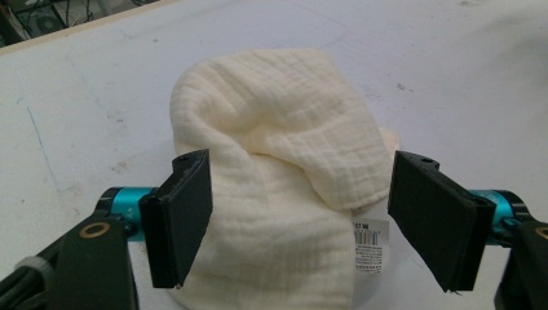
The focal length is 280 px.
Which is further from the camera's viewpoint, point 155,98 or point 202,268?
point 155,98

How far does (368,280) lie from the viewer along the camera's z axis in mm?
152

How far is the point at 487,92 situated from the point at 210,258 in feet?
0.912

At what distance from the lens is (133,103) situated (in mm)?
260

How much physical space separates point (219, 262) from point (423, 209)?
0.081 meters

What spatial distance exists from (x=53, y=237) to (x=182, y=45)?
239 mm

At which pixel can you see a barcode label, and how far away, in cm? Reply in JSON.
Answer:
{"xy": [368, 240], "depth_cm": 15.5}

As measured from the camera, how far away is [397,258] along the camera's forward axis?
0.523ft

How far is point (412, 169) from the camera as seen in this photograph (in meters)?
0.088

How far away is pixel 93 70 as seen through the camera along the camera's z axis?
0.300 metres

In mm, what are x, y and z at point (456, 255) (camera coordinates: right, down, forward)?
(45, 25, 69)

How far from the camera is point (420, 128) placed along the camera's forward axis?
0.226 metres

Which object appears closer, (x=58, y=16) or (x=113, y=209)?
(x=113, y=209)

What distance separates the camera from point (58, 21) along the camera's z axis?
4.339 ft

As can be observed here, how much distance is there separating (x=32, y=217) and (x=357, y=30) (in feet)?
1.177

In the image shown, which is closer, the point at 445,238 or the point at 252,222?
the point at 445,238

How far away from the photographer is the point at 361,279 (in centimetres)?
15.3

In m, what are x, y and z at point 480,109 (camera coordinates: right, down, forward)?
(0.177, -0.039, 0.239)

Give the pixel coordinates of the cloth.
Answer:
[283, 142]
